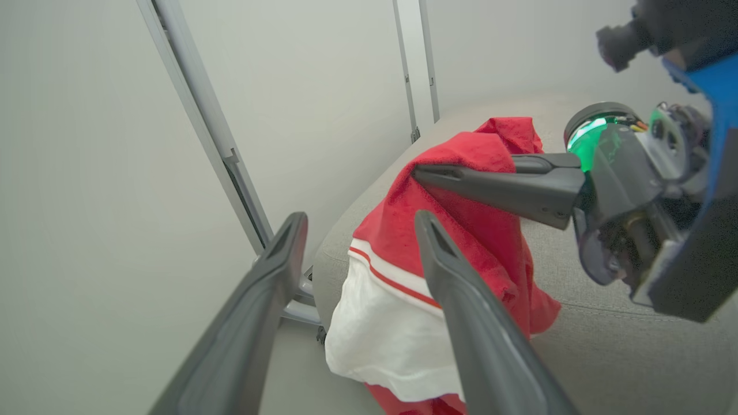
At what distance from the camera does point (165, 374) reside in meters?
0.509

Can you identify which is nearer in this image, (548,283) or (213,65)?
(548,283)

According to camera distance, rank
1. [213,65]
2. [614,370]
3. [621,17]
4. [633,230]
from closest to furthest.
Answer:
[633,230]
[614,370]
[213,65]
[621,17]

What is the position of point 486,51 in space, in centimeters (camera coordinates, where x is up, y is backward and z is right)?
(62.1, -117.2, 49.5)

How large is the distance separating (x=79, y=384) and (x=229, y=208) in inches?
14.81

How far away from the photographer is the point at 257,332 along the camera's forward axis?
0.067 m

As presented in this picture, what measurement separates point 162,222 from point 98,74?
0.854ft

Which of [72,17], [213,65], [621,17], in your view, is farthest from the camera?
[621,17]

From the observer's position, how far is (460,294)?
70 millimetres

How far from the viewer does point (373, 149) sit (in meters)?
1.191

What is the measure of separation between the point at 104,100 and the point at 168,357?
47.0cm

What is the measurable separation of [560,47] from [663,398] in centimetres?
117.3

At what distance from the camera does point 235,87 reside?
0.631 m

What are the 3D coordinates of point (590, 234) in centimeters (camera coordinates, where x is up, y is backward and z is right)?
(-1.6, -12.1, 9.7)

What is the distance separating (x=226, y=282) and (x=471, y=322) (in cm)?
67.6

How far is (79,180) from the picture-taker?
0.404m

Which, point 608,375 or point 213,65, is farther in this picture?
point 213,65

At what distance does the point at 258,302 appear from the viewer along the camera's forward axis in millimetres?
72

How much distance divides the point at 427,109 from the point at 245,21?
1042 millimetres

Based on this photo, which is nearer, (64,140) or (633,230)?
(633,230)

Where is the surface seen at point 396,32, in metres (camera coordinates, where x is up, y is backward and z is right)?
(0.790, -1.324, 0.133)

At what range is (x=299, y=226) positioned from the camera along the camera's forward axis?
0.324 ft

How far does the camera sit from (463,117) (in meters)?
0.883
